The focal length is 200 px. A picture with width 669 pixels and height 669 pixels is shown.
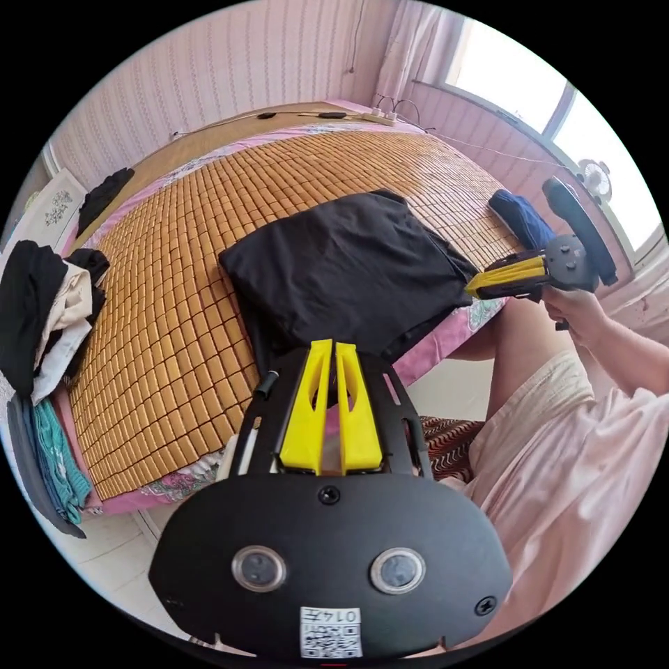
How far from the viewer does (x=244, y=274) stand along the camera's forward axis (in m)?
0.271

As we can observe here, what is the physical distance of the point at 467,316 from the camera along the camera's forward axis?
1.077 ft

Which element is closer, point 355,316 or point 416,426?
point 416,426

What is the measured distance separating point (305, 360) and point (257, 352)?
0.184 metres

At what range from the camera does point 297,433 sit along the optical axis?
0.223 feet

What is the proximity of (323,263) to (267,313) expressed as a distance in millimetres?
114

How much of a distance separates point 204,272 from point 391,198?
0.398 meters

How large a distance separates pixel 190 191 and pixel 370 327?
25.66 inches

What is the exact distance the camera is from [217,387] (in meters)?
0.243

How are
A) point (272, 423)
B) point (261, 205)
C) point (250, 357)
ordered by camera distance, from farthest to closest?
point (261, 205) → point (250, 357) → point (272, 423)

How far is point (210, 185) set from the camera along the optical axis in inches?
14.97

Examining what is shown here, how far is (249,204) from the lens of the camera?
1.170 feet

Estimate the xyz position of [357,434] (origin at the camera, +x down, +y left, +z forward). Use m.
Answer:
(0.035, -0.007, 0.069)

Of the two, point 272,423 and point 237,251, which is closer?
point 272,423

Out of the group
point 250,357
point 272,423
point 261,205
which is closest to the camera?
point 272,423

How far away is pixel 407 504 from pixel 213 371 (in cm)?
28.9

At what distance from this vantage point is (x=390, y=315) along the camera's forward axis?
0.294 meters

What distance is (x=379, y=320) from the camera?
0.952 feet

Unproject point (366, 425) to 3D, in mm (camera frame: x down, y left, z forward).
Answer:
(33, -11, 72)

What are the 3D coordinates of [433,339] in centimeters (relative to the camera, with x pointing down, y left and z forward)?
(-0.3, -16.1, 31.0)

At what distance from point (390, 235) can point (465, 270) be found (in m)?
0.170

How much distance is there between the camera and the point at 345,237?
299mm
